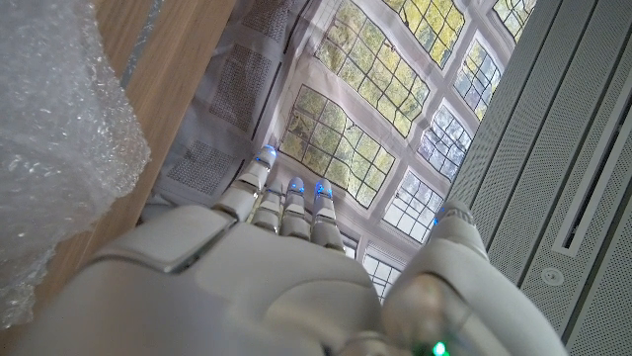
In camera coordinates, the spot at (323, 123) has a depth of 0.540 metres.
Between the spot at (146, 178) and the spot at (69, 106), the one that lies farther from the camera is the spot at (146, 178).
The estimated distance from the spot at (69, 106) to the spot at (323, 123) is 0.423 metres.
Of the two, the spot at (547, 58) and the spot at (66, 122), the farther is the spot at (547, 58).
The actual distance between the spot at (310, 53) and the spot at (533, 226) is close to 1.333 metres.
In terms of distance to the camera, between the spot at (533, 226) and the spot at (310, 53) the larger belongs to the spot at (533, 226).
